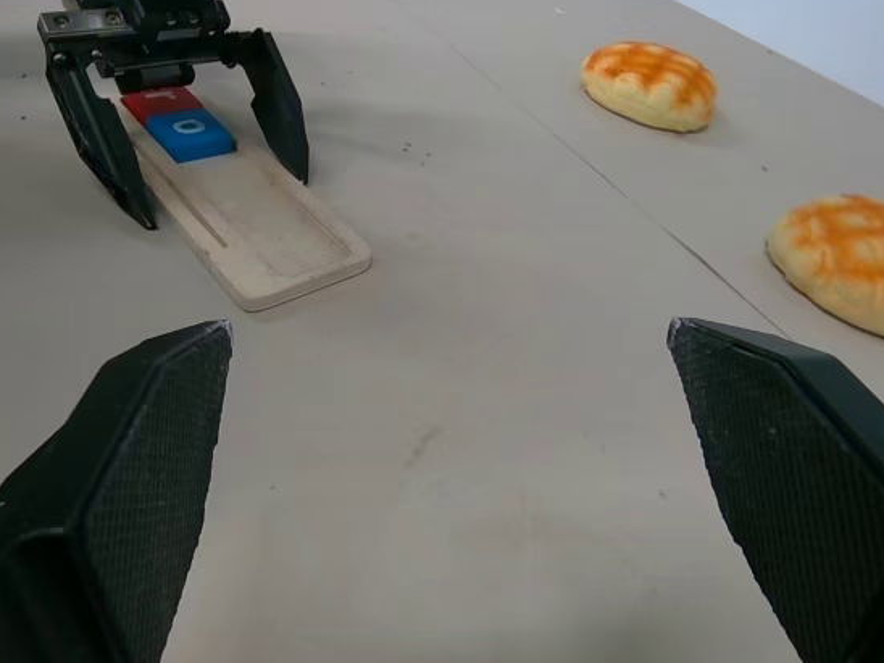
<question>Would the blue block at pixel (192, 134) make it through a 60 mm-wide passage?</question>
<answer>yes</answer>
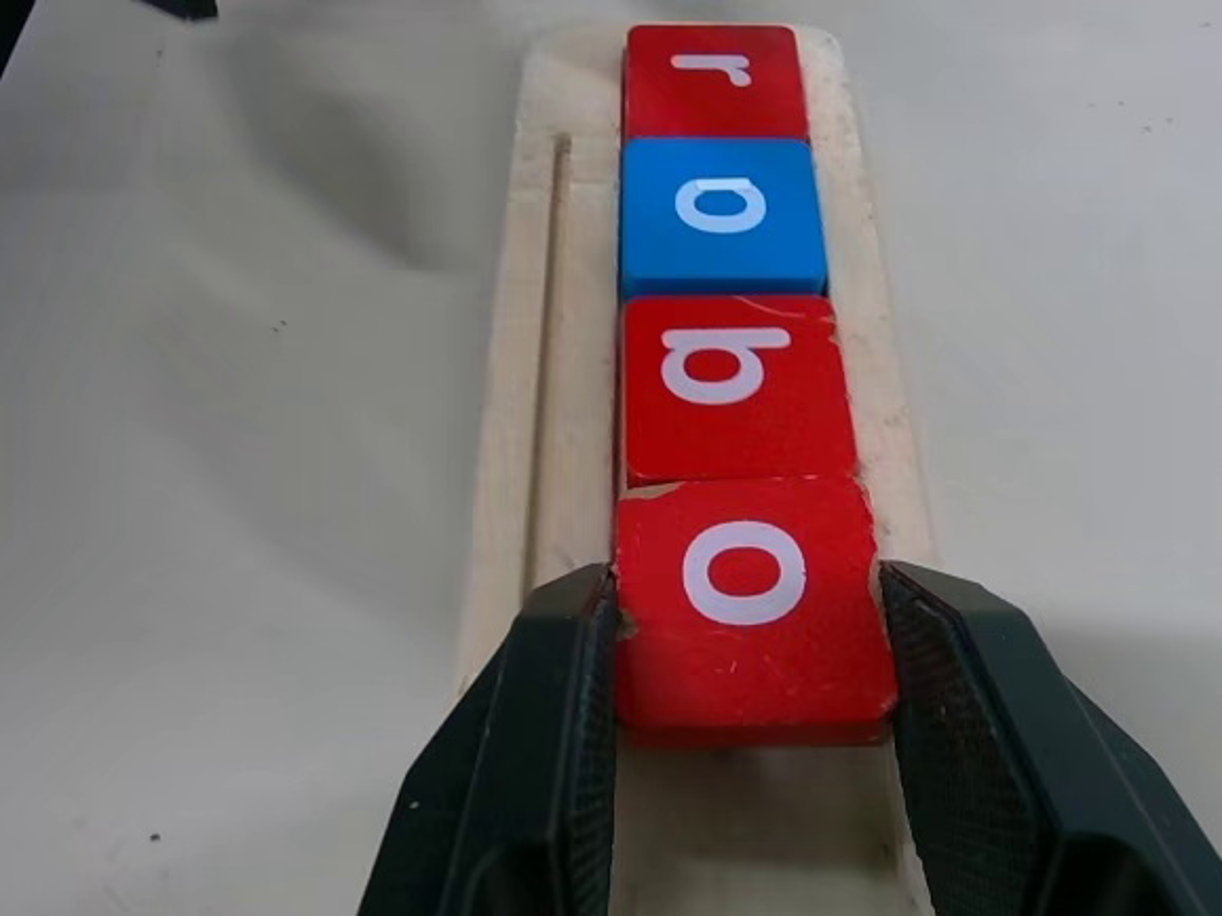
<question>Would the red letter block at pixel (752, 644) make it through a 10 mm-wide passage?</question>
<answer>no</answer>
